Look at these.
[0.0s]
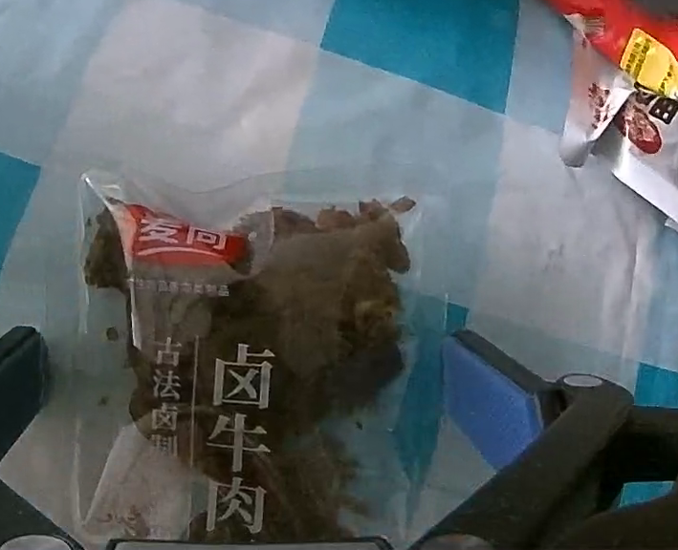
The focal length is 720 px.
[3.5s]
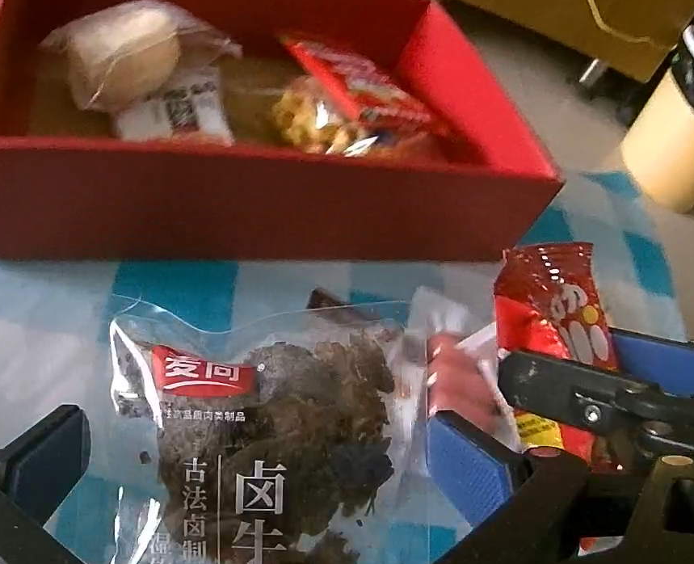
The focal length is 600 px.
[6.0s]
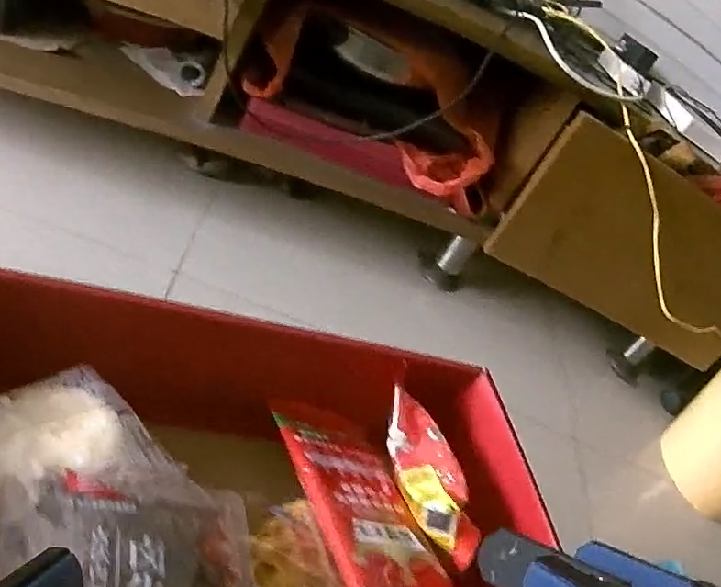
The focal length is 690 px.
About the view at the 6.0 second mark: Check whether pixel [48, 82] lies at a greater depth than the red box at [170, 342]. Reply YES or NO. YES
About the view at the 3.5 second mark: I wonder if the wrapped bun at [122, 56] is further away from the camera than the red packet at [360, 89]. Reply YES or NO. NO
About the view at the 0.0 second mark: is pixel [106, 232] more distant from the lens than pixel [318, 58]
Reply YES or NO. NO
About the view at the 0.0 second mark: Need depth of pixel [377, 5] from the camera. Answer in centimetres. 19.3 cm
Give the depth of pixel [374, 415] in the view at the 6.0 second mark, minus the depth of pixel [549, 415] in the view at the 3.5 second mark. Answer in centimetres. 19.3 cm
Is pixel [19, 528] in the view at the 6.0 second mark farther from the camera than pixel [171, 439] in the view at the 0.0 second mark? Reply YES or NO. YES
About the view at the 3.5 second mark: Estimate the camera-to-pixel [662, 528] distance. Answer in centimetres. 7.1 cm
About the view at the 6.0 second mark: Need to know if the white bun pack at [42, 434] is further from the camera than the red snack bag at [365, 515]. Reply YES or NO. NO
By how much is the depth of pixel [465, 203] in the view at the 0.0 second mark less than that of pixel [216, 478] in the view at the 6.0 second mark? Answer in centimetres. 12.3 cm
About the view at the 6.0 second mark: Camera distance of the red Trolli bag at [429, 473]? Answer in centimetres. 30.0 cm
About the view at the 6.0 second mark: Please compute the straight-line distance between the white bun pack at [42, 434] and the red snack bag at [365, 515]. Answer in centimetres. 13.9 cm
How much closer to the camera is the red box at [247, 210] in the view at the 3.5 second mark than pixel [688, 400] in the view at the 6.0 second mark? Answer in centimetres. 85.1 cm
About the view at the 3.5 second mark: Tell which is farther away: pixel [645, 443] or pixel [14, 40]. pixel [14, 40]
